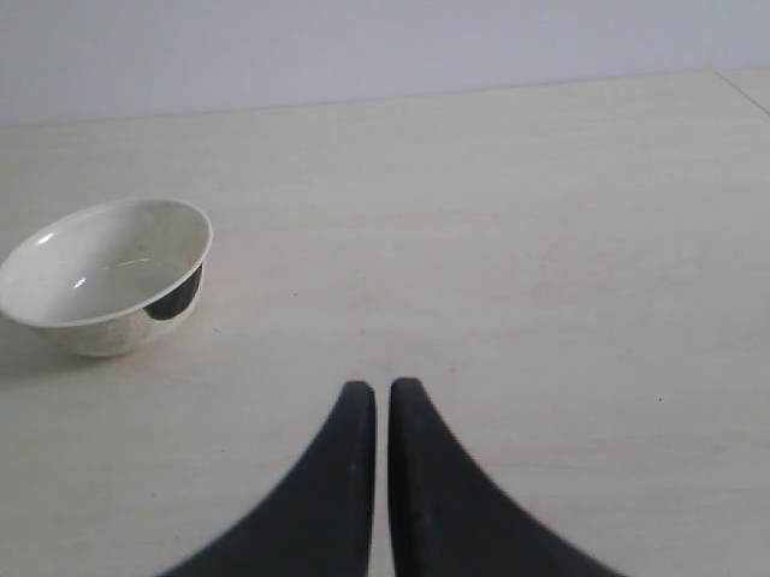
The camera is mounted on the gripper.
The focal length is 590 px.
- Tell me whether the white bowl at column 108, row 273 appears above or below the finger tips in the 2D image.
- above
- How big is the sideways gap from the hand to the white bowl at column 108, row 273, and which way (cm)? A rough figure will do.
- 19cm to the left
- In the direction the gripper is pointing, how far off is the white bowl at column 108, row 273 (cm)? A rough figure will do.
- approx. 29cm
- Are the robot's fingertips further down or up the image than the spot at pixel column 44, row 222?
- down
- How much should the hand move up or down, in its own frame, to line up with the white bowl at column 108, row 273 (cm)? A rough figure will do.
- 8cm down
